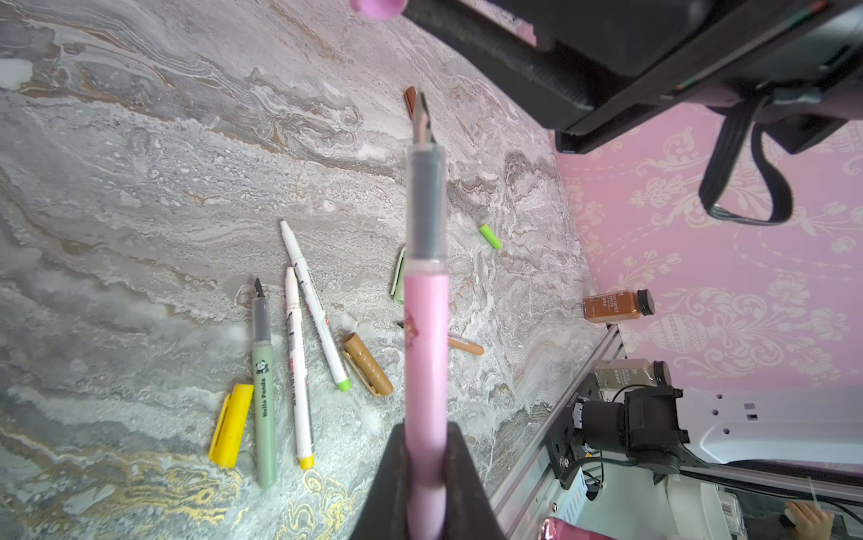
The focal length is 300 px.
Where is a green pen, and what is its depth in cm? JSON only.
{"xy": [262, 349], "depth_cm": 19.7}
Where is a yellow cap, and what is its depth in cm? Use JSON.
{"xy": [235, 407], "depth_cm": 18.2}
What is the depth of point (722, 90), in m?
0.096
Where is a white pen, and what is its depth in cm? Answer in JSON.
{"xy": [295, 254], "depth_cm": 22.8}
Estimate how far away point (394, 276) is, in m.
0.296
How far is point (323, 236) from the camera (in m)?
0.255
